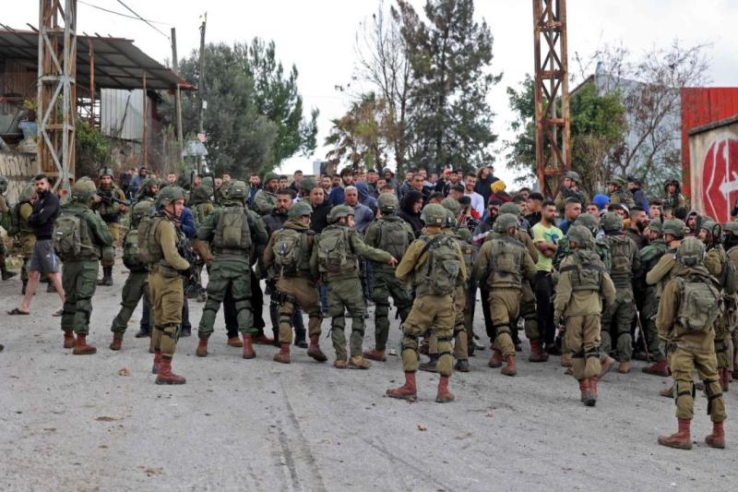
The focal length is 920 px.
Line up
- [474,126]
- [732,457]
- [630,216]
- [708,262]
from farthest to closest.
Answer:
[474,126], [630,216], [708,262], [732,457]

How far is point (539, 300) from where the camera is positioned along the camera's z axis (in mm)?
11586

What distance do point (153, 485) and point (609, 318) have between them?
6.55m

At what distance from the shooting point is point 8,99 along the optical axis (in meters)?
29.7

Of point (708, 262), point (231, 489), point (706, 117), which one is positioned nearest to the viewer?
point (231, 489)

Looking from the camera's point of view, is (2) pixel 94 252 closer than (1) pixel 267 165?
Yes

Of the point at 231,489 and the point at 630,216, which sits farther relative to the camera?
the point at 630,216

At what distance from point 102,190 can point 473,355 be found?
7252mm

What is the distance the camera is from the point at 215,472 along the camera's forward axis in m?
6.55

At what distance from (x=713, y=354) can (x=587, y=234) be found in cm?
204

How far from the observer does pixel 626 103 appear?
30750 millimetres

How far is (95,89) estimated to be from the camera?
3322 cm

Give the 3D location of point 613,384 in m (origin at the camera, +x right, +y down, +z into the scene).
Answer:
(2.82, 1.60, 10.62)

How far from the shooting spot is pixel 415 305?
31.0 feet

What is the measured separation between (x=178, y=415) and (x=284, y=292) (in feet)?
9.38

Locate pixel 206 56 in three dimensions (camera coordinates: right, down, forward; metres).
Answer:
(-8.28, -9.62, 46.84)

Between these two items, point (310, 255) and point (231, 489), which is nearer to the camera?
point (231, 489)

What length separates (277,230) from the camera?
1114 centimetres

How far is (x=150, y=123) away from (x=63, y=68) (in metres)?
18.3

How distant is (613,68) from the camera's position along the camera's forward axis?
1222 inches

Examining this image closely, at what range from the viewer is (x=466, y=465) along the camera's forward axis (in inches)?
276

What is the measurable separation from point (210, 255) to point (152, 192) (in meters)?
1.51

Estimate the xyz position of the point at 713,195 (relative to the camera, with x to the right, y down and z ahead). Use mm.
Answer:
(6775, -998, 18109)
